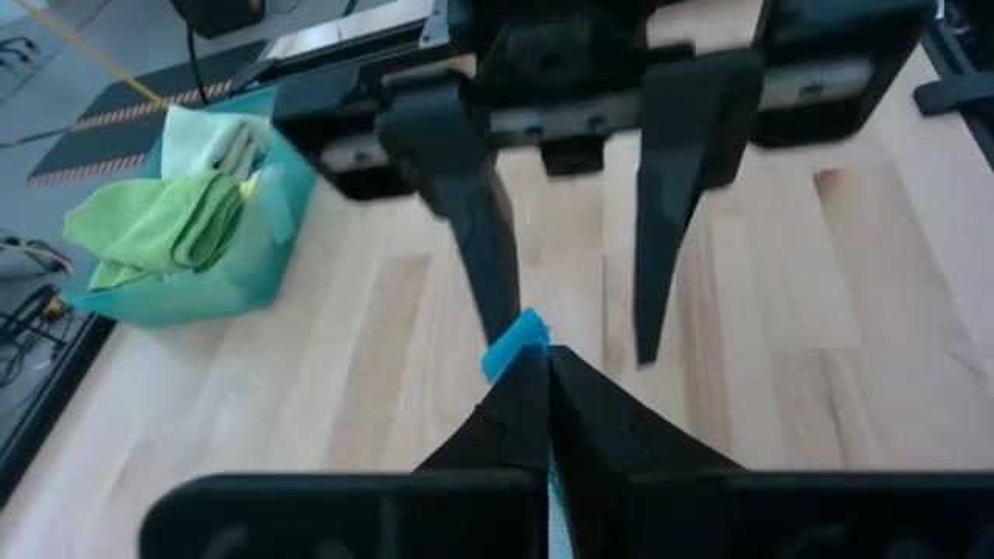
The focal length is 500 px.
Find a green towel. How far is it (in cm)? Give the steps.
Location: (152, 224)
Endpoints: (75, 242), (240, 210)
Size in the image = sqrt((240 - 75)^2 + (242 - 210)^2) = 168 px
True size: about 15.3 cm
Distance from the camera = focal length * true size / size in the image = 500 * 15.3 / 168 = 45.5 cm
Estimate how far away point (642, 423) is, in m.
0.07
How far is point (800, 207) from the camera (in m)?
0.33
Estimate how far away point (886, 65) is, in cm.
13.1
